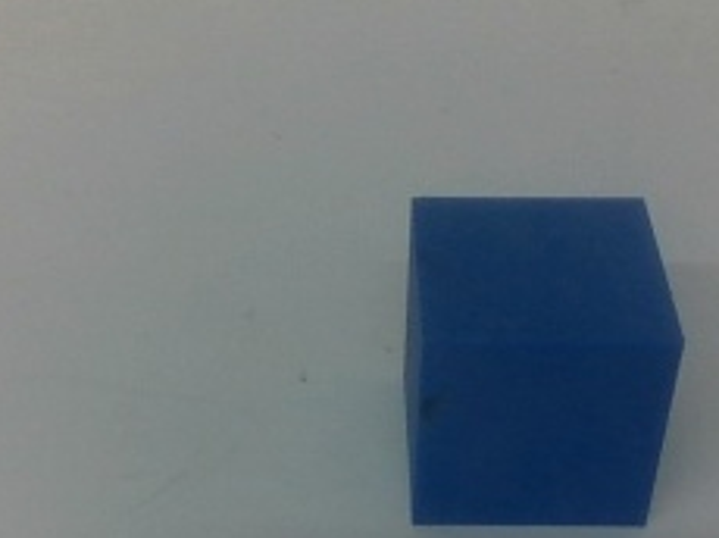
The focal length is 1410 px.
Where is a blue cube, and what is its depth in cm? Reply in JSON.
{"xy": [539, 358], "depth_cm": 25.7}
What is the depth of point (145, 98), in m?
0.424
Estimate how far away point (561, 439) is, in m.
0.271
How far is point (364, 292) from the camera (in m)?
0.351
